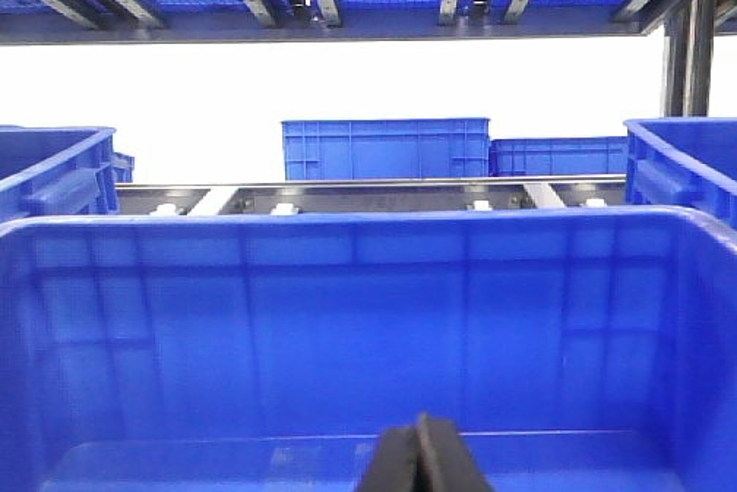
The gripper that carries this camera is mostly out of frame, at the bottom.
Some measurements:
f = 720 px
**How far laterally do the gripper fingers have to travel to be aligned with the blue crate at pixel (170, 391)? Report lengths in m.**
Estimate: 0.163 m to the left.

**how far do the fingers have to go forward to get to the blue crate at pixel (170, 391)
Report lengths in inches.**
13.0 in.

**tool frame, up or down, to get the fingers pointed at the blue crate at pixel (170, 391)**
It's down in the gripper's frame.

